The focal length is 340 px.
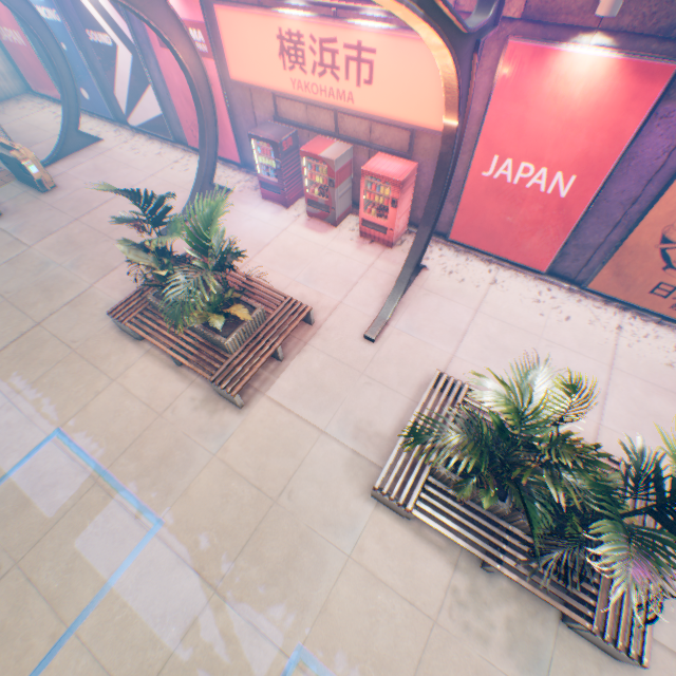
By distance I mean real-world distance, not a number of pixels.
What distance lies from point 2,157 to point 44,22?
4.57 m

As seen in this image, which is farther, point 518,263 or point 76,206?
point 76,206

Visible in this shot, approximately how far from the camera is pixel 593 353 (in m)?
7.57

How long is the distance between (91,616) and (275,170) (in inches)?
425

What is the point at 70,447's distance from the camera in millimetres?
6582

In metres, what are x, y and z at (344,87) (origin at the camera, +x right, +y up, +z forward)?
(0.16, 5.91, 7.96)

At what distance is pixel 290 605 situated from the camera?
5121mm

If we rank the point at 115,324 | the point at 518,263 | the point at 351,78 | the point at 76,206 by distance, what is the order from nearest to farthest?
the point at 351,78 < the point at 115,324 < the point at 518,263 < the point at 76,206

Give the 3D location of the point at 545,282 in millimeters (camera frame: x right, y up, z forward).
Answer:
(5416, 1447, 8820)

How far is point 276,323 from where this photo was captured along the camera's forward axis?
24.7 feet

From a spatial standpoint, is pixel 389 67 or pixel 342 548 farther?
pixel 389 67

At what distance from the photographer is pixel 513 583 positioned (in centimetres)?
522

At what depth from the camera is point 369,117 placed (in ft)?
26.8

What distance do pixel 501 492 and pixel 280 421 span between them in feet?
13.3

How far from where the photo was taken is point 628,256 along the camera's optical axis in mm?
7328

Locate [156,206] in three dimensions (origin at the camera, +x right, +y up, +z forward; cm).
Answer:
(-340, 247, 635)

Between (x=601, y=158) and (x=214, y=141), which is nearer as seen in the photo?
(x=601, y=158)

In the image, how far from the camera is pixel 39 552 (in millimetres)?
5578

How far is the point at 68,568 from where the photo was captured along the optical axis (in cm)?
545

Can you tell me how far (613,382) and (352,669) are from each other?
23.4 feet

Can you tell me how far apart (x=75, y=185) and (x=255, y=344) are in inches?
415

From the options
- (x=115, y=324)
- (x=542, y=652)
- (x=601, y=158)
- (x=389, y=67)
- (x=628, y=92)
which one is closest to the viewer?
(x=542, y=652)

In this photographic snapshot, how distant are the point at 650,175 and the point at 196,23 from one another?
11363 mm
